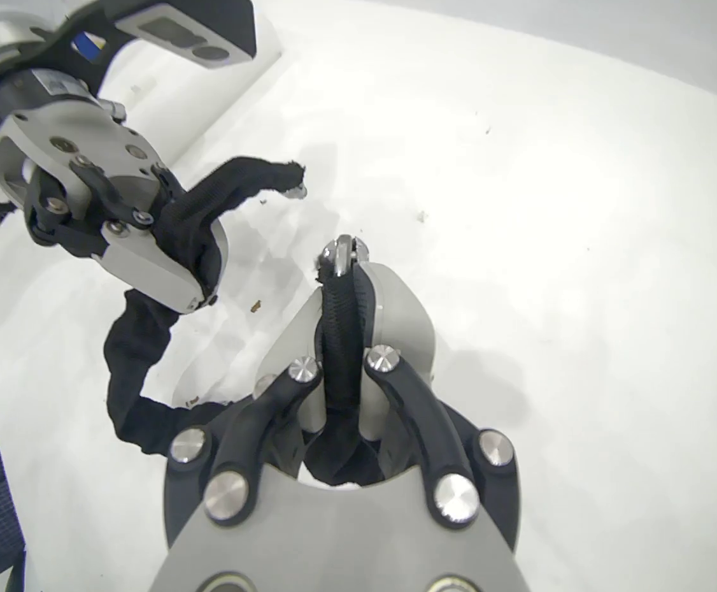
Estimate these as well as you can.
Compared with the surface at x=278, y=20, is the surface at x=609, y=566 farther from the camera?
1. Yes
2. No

2. No

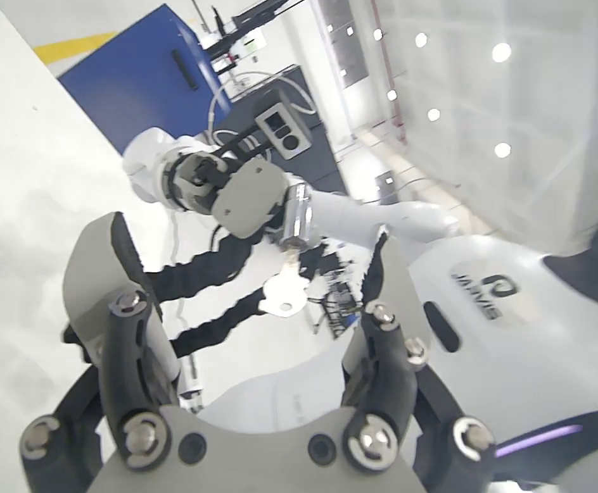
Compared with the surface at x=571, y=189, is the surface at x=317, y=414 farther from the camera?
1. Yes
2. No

2. No

